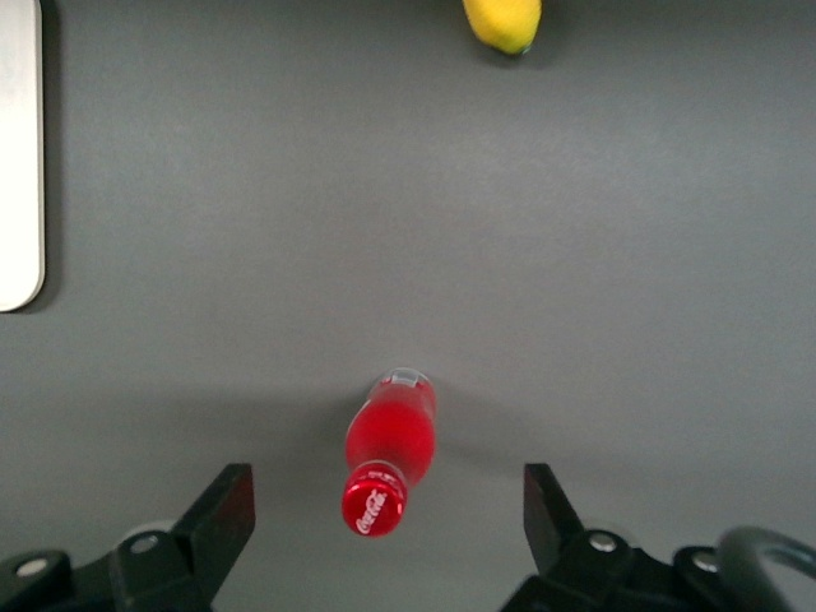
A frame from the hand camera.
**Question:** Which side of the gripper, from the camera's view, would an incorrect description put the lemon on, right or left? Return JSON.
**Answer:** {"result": "left"}

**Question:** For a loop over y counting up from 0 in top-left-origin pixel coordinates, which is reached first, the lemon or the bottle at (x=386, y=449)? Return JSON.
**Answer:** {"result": "the lemon"}

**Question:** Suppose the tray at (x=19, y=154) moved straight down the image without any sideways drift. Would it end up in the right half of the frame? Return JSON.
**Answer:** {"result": "no"}

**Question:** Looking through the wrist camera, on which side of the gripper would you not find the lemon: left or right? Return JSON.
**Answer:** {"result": "left"}

